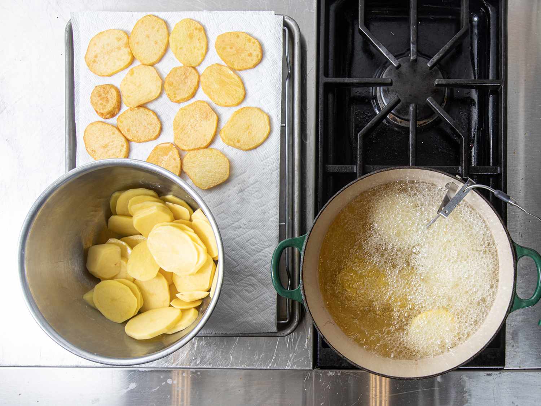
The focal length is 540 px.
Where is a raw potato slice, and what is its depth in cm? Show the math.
Pixel: (152, 323)
Edge pixels: (125, 332), (181, 313)
Apparent size = √((181 − 125)² + (332 − 313)²) = 59 px
Physical size ≈ 7.6 cm
Distance from the camera = focal length × physical size ÷ apparent size = 540 × 7.6 ÷ 59 = 69.6 cm
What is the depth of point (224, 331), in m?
0.781
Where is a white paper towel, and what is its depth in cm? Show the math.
Pixel: (246, 169)
Edge pixels: (162, 13), (275, 330)
Apparent size = √((275 − 162)² + (330 − 13)²) = 337 px
Physical size ≈ 48.2 cm
Distance from the camera = focal length × physical size ÷ apparent size = 540 × 48.2 ÷ 337 = 77.2 cm
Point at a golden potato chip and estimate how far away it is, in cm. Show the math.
Pixel: (246, 129)
Edge pixels: (221, 140), (268, 118)
Apparent size = √((268 − 221)² + (140 − 118)²) = 52 px
Physical size ≈ 7.3 cm
Distance from the camera = focal length × physical size ÷ apparent size = 540 × 7.3 ÷ 52 = 75.8 cm
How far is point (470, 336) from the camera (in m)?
0.672
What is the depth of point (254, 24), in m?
0.789
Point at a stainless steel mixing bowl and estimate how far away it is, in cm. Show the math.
Pixel: (67, 252)
Edge pixels: (92, 162), (93, 360)
Apparent size = √((93 − 92)² + (360 − 162)²) = 198 px
Physical size ≈ 25.0 cm
Distance from the camera = focal length × physical size ÷ apparent size = 540 × 25.0 ÷ 198 = 68.2 cm
